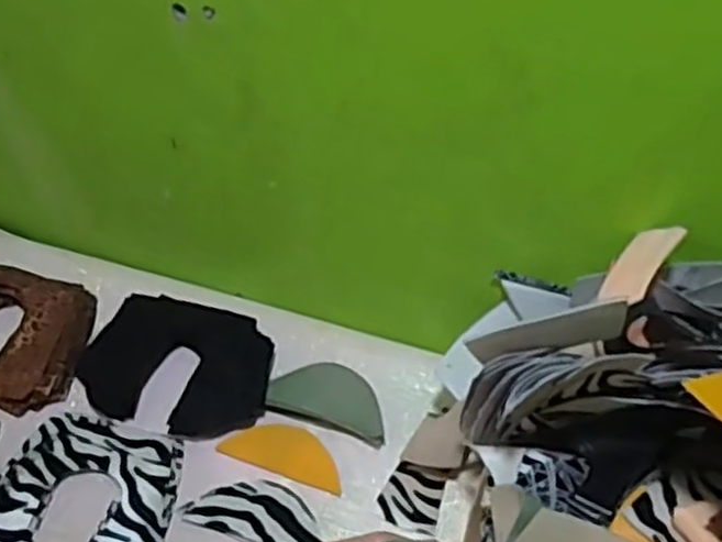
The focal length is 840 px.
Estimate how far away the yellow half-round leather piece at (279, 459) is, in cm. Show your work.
Edges: (217, 446), (341, 491)
Actual span: about 11.3 cm
Apparent span = sqrt((341 - 217)^2 + (491 - 446)^2) = 132 px
Distance = focal length * actual span / apparent span = 840 * 11.3 / 132 = 71.9 cm
